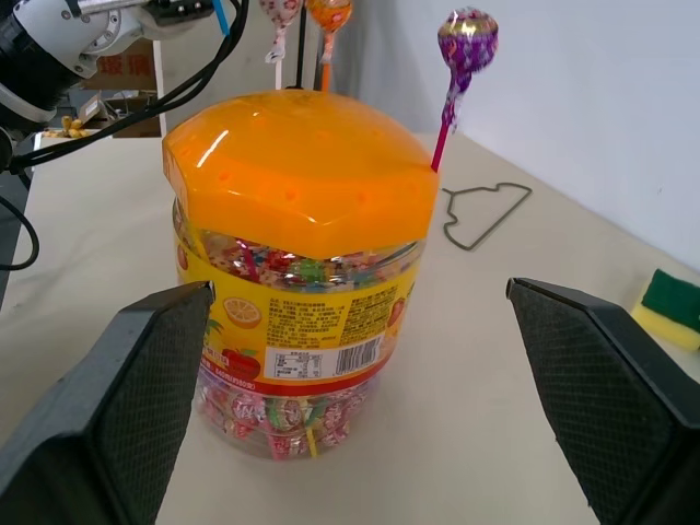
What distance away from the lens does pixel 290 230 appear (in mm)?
179

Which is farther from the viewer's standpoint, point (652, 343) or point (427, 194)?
point (427, 194)

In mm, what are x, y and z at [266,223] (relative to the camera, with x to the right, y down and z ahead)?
(-31, -16, 180)

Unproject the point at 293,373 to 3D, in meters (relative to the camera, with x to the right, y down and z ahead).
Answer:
(-0.025, 0.060, 0.230)

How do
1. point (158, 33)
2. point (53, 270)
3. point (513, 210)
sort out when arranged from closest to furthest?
point (158, 33), point (53, 270), point (513, 210)

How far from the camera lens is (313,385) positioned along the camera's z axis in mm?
238

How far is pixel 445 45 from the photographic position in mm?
194

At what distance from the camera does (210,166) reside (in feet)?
0.605

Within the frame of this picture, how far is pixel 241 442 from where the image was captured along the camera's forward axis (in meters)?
0.290

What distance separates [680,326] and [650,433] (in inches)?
19.54

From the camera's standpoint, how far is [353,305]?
0.209 metres

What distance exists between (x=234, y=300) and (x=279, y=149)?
7.3 centimetres

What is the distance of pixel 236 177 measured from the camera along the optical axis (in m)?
0.180

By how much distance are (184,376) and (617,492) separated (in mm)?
76

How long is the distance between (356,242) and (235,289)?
0.201 feet

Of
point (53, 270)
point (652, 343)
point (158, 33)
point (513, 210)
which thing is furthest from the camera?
point (513, 210)

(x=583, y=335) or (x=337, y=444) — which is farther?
(x=337, y=444)

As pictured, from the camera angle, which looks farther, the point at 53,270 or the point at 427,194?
the point at 53,270

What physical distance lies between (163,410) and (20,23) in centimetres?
29.3

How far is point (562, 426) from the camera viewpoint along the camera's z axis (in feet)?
0.258

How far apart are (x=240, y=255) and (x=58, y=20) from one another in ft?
0.631

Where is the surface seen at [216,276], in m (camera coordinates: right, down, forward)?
(-0.058, 0.007, 0.201)

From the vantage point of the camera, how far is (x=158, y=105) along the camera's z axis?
0.345 meters
